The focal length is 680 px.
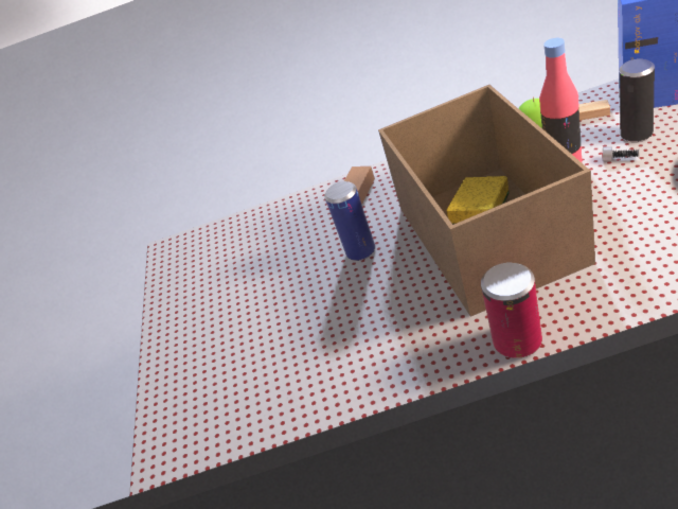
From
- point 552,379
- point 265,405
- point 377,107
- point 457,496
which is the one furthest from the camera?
point 377,107

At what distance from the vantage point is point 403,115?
2.738m

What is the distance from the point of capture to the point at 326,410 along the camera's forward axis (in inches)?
36.59

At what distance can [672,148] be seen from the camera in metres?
1.127

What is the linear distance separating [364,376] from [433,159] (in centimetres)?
41.6

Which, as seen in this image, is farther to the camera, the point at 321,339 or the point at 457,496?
the point at 321,339

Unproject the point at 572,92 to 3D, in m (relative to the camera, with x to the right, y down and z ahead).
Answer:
(0.368, -0.255, 1.065)

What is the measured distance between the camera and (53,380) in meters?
2.143

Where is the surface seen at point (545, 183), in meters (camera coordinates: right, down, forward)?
(0.317, -0.108, 1.037)

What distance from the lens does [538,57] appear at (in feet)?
9.088

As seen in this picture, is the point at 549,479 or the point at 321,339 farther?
the point at 321,339

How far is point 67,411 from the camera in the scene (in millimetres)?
2019

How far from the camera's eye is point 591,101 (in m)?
1.294

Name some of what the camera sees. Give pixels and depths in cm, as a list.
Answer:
- block (594, 109): 124.0 cm
- can (512, 310): 83.8 cm

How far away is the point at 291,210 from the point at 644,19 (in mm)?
696

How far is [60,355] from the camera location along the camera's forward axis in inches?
87.49

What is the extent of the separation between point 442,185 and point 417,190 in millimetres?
230

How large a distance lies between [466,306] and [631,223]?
0.960ft
